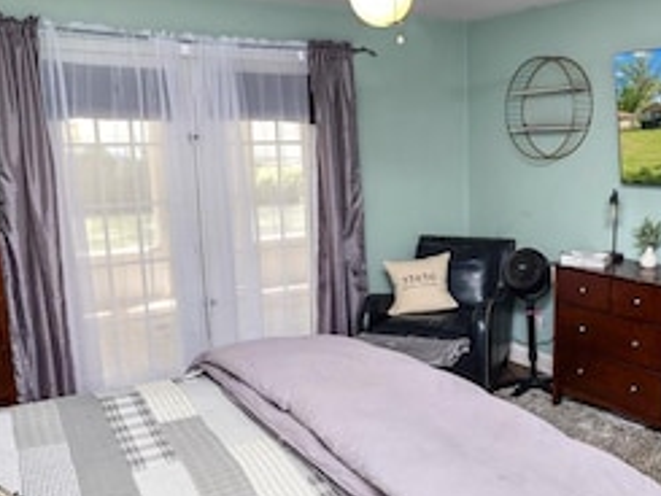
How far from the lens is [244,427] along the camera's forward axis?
243cm

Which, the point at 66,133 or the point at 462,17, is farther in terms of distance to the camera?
the point at 462,17

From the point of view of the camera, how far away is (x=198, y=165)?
173 inches

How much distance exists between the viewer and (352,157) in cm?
470

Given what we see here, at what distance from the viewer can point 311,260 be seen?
473cm

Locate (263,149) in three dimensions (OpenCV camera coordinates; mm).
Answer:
(-361, -597, 4558)

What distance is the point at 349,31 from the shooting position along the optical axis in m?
4.77

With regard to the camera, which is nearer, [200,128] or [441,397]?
[441,397]

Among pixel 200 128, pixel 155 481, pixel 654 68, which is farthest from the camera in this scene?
pixel 200 128

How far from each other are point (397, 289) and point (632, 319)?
5.14 ft

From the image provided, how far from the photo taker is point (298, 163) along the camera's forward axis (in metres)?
4.65

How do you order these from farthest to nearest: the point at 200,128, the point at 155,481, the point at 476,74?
1. the point at 476,74
2. the point at 200,128
3. the point at 155,481

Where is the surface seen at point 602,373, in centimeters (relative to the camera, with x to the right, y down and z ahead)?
(155, 71, 380)

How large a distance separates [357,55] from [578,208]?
1.78m

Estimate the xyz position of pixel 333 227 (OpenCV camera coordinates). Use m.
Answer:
(0.06, -0.12, 4.67)

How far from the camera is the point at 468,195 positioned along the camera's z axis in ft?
17.7

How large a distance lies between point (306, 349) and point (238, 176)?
1.89 metres

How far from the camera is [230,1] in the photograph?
4.45m

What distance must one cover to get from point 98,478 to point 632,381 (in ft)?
8.80

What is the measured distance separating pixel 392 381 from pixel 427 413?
0.30 meters

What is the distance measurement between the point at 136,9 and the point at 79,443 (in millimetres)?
2680

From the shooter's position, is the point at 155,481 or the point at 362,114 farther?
the point at 362,114

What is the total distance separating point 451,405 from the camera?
7.16ft
